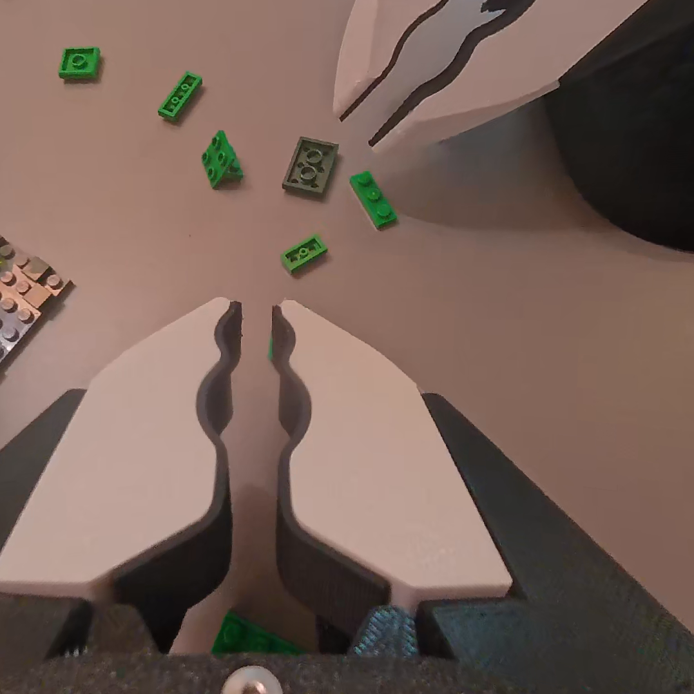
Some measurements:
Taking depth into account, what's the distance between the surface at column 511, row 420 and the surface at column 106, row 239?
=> about 6.2in
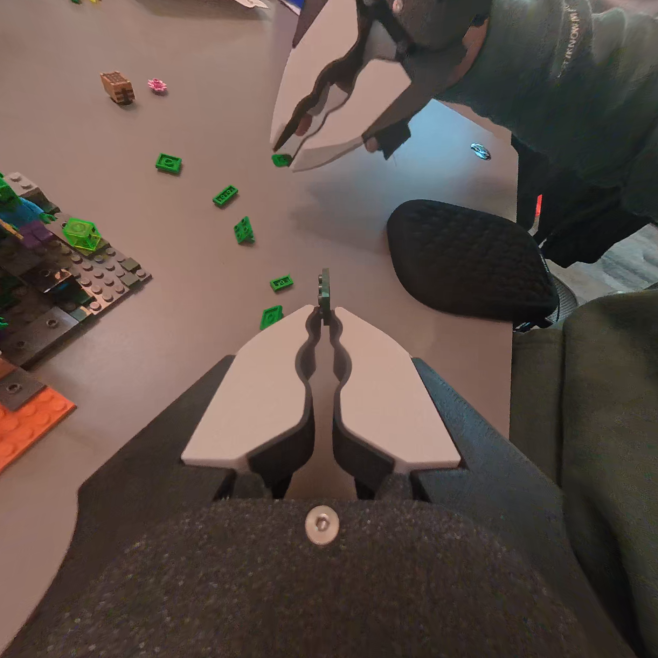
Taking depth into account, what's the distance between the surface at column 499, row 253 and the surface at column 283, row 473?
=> about 11.8in
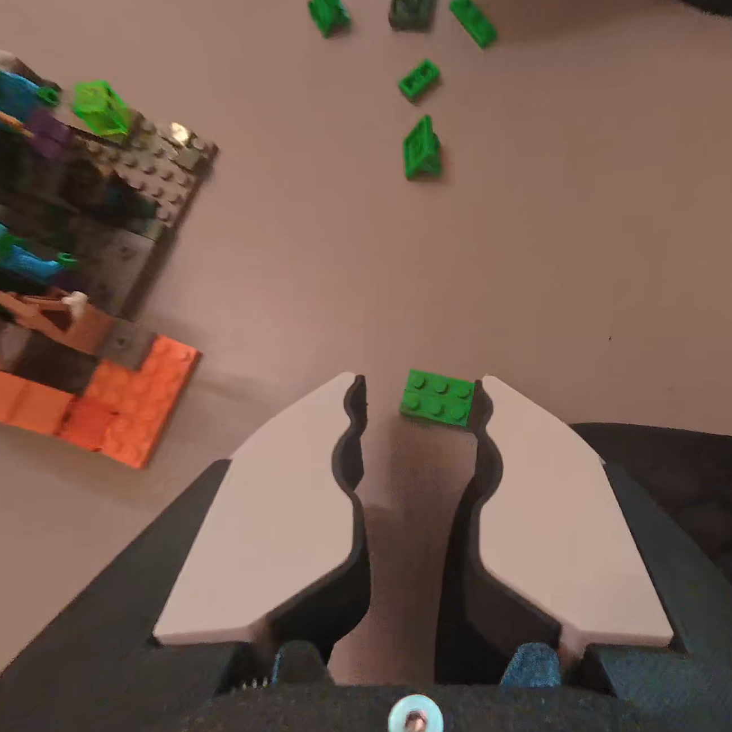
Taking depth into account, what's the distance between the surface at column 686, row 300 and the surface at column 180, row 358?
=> about 7.4in
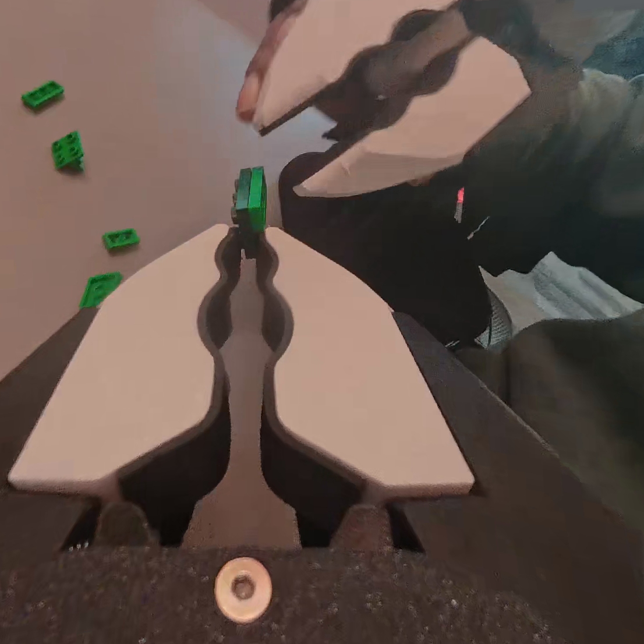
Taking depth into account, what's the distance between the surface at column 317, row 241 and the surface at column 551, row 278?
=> about 75.1in
